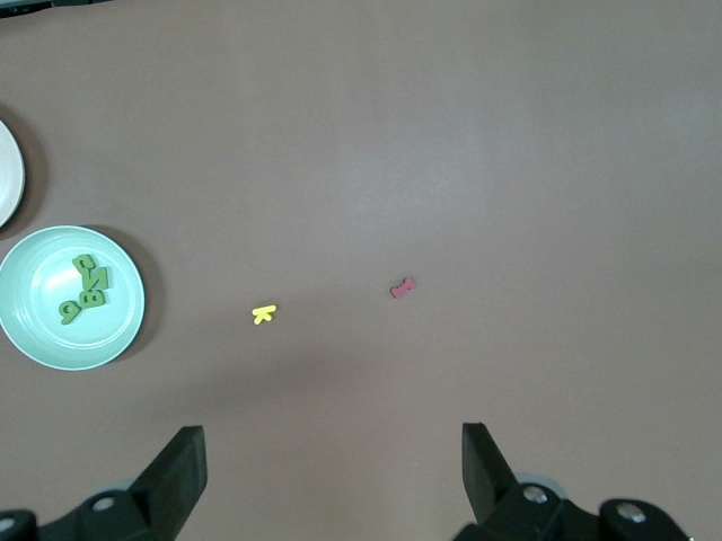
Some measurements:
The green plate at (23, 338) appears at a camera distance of 0.594 meters.
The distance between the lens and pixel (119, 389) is 0.624 meters.
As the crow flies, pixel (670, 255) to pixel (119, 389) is 0.826 meters.
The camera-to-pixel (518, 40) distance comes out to 0.599 meters.
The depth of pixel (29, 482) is 0.631 meters.
